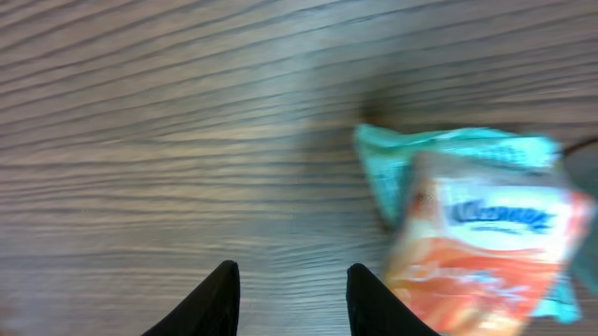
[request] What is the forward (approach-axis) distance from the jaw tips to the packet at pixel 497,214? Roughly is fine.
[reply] 3 cm
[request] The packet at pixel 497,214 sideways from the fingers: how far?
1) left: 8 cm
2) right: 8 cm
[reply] 2
